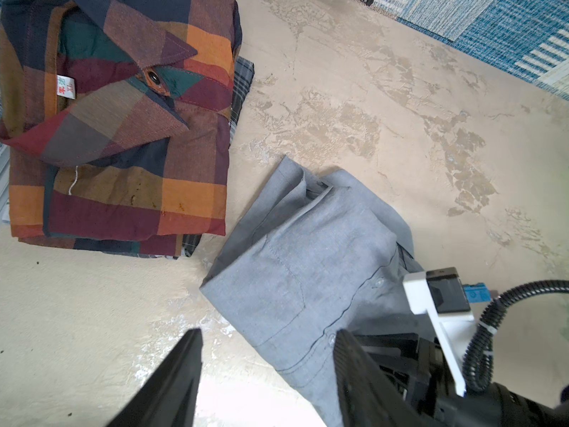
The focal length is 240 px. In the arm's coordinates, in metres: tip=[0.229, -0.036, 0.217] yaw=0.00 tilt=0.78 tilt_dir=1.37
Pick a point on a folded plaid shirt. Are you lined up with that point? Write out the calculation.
Folded plaid shirt: pixel (116, 148)
Going straight down, the gripper lands at: (232, 306)
Error right in the picture ≈ -0.116 m
Error up in the picture ≈ 0.135 m
Picture right, in the arm's axes = (cos(yaw), sin(yaw)) = (cos(0.00), sin(0.00)) = (1.000, 0.000)
Picture up, in the arm's axes = (-sin(yaw), cos(yaw)) = (0.000, 1.000)
Move = error right × picture right + error up × picture up = -0.116 × (1.000, 0.000) + 0.135 × (0.000, 1.000) = (-0.116, 0.135) m
Goal = tip + move = (0.229, -0.036) + (-0.116, 0.135) = (0.113, 0.099) m
Length of the move = √((-0.116)² + 0.135²) = 0.178 m
Lined up (within 0.02 m)? 0.178 ≥ 0.02, so no
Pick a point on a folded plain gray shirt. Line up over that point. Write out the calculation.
Folded plain gray shirt: pixel (308, 259)
Going straight down, the gripper lands at: (232, 306)
Error right in the picture ≈ 0.088 m
Error up in the picture ≈ 0.048 m
Picture right, in the arm's axes = (cos(yaw), sin(yaw)) = (cos(0.00), sin(0.00)) = (1.000, 0.000)
Picture up, in the arm's axes = (-sin(yaw), cos(yaw)) = (0.000, 1.000)
Move = error right × picture right + error up × picture up = 0.088 × (1.000, 0.000) + 0.048 × (0.000, 1.000) = (0.088, 0.048) m
Goal = tip + move = (0.229, -0.036) + (0.088, 0.048) = (0.317, 0.012) m
Length of the move = √(0.088² + 0.048²) = 0.100 m
Lined up before moving (within 0.02 m)? 0.100 ≥ 0.02, so no
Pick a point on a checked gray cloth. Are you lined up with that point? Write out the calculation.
Checked gray cloth: pixel (244, 84)
Going straight down, the gripper lands at: (232, 306)
Error right in the picture ≈ 0.006 m
Error up in the picture ≈ 0.270 m
Picture right, in the arm's axes = (cos(yaw), sin(yaw)) = (cos(0.00), sin(0.00)) = (1.000, 0.000)
Picture up, in the arm's axes = (-sin(yaw), cos(yaw)) = (0.000, 1.000)
Move = error right × picture right + error up × picture up = 0.006 × (1.000, 0.000) + 0.270 × (0.000, 1.000) = (0.006, 0.270) m
Goal = tip + move = (0.229, -0.036) + (0.006, 0.270) = (0.235, 0.234) m
Length of the move = √(0.006² + 0.270²) = 0.270 m
Lined up (within 0.02 m)? 0.270 ≥ 0.02, so no
